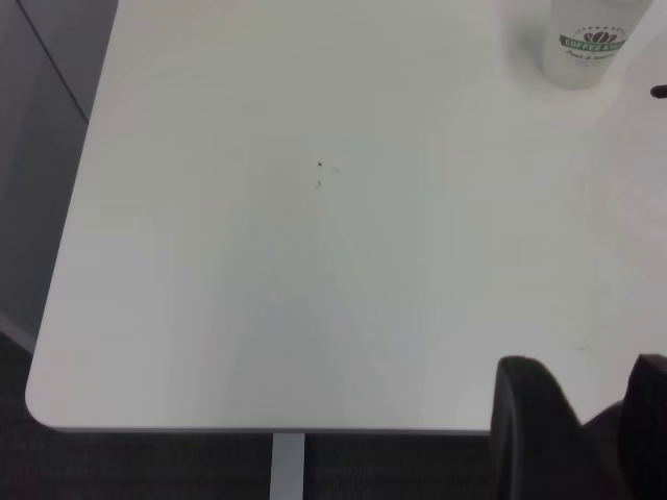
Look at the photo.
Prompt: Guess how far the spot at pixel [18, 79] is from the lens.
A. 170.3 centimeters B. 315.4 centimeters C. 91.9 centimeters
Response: C. 91.9 centimeters

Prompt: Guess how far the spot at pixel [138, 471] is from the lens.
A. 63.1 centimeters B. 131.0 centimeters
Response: B. 131.0 centimeters

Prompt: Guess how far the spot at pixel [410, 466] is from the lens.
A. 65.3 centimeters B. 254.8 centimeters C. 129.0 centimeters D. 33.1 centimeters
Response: C. 129.0 centimeters

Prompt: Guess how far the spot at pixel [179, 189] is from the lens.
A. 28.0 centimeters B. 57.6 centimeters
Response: B. 57.6 centimeters

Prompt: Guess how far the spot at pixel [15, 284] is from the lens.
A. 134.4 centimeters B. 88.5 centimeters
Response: B. 88.5 centimeters

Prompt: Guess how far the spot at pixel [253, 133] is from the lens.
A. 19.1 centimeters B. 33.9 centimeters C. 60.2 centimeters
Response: C. 60.2 centimeters

